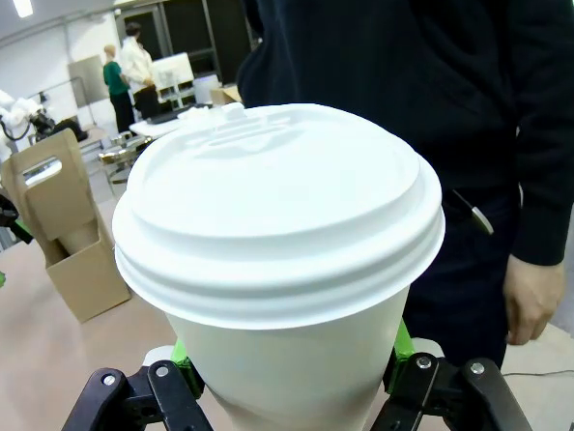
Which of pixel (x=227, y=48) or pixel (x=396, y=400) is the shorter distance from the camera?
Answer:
Pixel (x=396, y=400).
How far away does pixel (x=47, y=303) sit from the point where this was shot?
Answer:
440 mm.
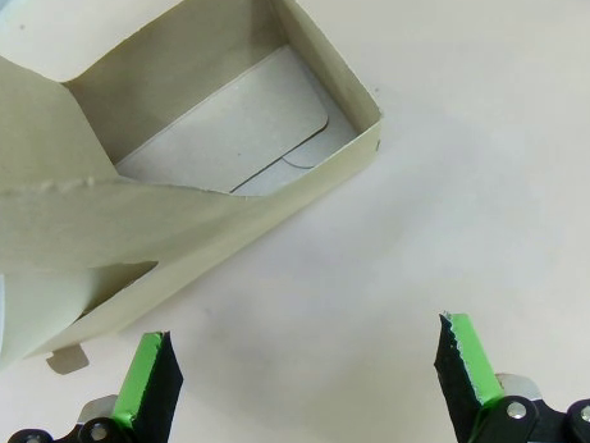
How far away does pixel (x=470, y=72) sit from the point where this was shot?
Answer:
237 mm.
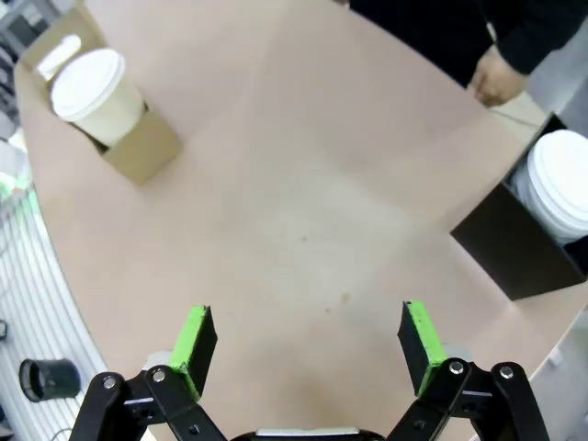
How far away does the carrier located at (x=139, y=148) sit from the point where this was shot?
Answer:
367 mm.
